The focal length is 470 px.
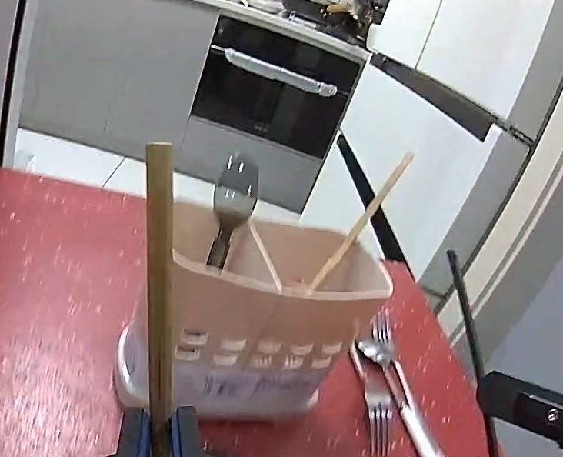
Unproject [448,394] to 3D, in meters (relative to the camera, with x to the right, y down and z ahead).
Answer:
(0.187, 0.167, 0.470)

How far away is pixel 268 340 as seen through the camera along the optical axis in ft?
0.939

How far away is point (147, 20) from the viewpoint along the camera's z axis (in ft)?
5.721

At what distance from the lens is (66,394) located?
0.934 feet

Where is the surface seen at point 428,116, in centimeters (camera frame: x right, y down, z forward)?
(28.9, -21.8, 87.4)

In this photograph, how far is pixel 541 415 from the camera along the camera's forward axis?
0.526 feet

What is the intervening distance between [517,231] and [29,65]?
1.984 meters

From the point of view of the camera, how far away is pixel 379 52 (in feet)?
4.335

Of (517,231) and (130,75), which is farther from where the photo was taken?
(130,75)

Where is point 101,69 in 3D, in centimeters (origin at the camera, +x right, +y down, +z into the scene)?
(-71.5, -69.3, 182.8)

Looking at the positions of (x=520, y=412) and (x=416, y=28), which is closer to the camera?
(x=520, y=412)

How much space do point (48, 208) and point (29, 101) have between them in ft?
5.645

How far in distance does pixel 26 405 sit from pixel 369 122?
111.8cm

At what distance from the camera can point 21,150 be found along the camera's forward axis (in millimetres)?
1748

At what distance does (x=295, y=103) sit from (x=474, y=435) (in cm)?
167.7

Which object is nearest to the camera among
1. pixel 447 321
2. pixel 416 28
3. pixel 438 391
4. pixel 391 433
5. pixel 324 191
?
pixel 391 433

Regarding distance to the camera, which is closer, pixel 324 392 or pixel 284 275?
pixel 284 275

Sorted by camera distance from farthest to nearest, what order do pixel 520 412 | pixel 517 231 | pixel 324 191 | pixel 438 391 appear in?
pixel 324 191 → pixel 517 231 → pixel 438 391 → pixel 520 412

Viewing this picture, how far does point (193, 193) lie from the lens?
1.941 meters

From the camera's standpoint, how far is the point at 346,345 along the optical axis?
0.322 meters

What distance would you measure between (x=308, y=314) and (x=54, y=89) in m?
1.971

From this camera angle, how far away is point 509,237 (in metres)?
0.538

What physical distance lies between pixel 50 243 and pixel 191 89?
1.587 metres
